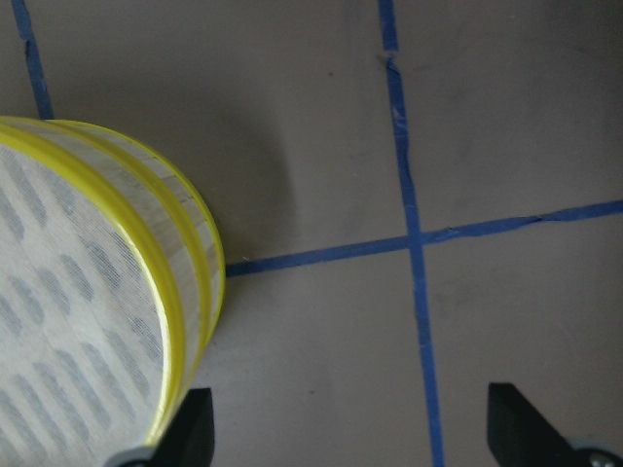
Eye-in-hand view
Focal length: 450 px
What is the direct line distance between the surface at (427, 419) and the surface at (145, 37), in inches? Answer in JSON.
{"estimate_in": 13.9}
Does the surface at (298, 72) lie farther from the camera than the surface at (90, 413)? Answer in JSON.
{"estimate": true}
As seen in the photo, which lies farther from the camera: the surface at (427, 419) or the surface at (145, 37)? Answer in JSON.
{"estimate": "surface at (427, 419)"}
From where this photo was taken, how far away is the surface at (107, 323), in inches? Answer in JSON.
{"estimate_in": 9.7}
